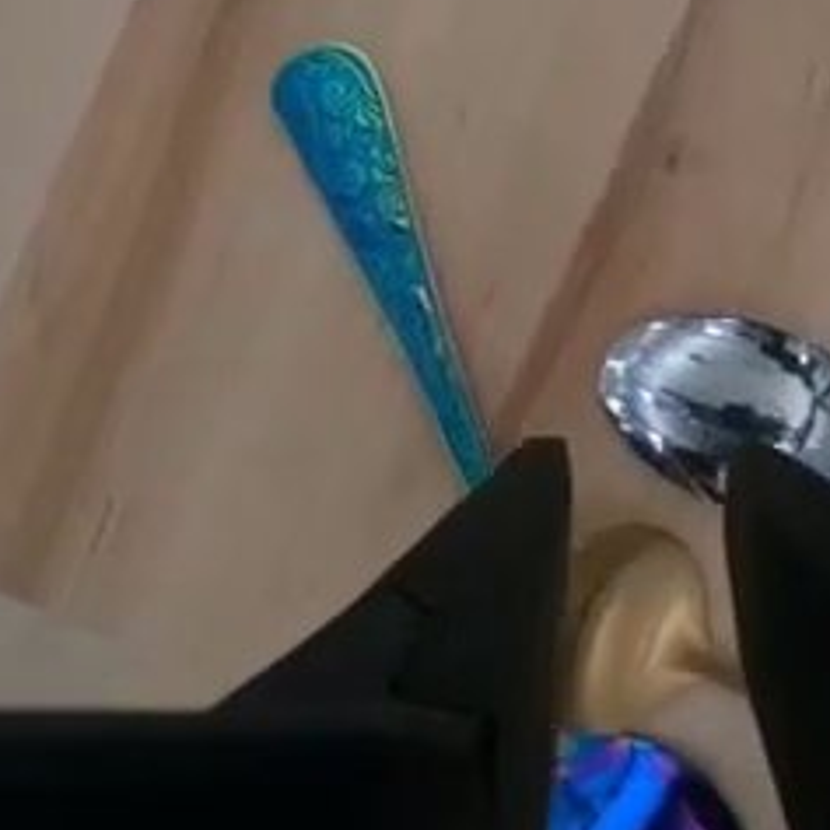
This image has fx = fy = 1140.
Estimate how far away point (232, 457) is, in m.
0.21
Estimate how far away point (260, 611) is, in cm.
21.0
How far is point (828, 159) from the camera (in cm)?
21.6
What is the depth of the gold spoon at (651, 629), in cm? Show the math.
True size ~ 3.5 cm
Edge pixels: (651, 527), (651, 719)
Size in pixels = 719 - 527 = 192 px
Distance = focal length * true size / size in pixels = 1140 * 3.5 / 192 = 20.8 cm
